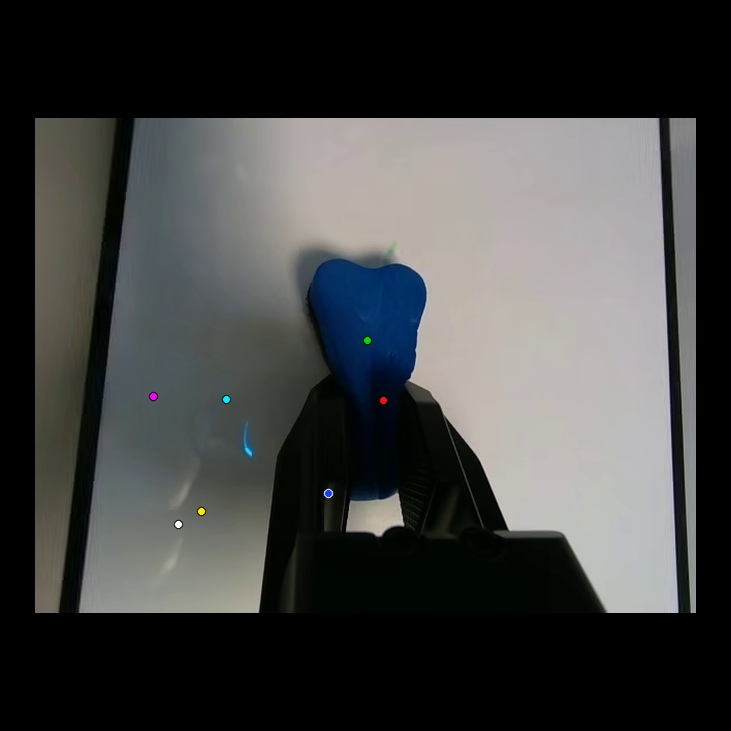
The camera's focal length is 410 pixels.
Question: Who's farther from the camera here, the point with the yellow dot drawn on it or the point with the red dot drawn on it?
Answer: The point with the yellow dot drawn on it

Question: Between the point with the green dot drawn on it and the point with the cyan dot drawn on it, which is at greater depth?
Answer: The point with the cyan dot drawn on it

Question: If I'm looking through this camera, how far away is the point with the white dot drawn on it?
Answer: 14.7 centimeters

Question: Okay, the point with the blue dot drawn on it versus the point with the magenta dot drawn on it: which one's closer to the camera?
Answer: The point with the blue dot drawn on it

